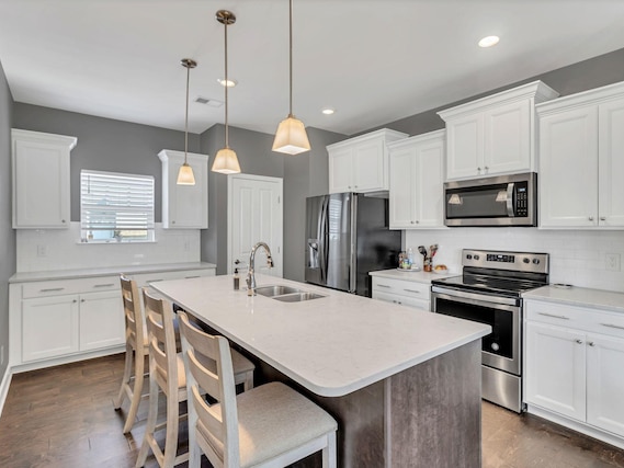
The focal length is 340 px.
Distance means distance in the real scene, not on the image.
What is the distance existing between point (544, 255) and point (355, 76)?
2.24 meters

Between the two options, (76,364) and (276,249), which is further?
(276,249)

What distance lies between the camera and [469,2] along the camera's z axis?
2008 millimetres

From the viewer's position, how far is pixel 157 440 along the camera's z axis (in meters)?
2.25

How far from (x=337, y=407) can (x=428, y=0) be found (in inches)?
89.4

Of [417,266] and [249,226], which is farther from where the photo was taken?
[249,226]

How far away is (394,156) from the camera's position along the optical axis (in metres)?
3.75

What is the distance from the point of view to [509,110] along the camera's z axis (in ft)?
8.94

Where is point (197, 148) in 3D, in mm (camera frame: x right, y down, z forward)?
(-1606, -1211, 4909)

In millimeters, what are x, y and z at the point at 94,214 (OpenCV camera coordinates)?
(-2582, -236, 4184)

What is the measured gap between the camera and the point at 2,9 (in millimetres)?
2173

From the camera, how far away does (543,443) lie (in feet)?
7.00

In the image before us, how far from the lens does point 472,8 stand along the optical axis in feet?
6.73

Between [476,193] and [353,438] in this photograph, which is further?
[476,193]

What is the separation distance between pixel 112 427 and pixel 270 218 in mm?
2999

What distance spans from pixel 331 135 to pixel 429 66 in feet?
6.89

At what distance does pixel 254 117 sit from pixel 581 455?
4176mm

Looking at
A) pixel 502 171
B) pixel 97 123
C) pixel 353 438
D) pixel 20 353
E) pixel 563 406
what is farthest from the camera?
pixel 97 123

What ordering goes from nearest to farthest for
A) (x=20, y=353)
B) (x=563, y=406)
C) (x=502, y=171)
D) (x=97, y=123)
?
(x=563, y=406) → (x=502, y=171) → (x=20, y=353) → (x=97, y=123)

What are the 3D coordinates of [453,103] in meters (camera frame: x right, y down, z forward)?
(1.50, -1.38, 3.55)

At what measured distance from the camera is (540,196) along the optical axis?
2.63m

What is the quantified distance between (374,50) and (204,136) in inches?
117

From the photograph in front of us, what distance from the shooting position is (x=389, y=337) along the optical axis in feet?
4.76
